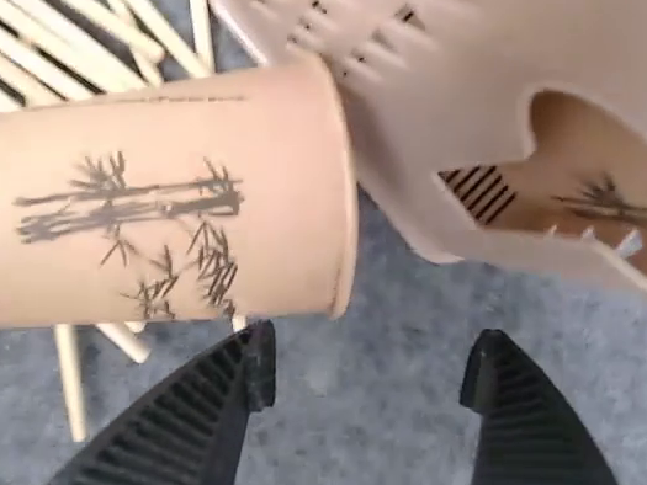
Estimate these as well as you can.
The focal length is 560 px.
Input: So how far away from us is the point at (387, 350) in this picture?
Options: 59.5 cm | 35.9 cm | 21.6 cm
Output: 21.6 cm
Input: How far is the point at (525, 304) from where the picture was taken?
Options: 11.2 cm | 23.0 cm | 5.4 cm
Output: 23.0 cm
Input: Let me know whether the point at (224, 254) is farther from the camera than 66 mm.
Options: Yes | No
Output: Yes
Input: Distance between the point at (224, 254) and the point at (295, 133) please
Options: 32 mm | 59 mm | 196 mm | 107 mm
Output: 32 mm
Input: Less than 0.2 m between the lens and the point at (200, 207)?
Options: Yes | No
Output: Yes
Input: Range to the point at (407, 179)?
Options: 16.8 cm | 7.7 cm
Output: 16.8 cm
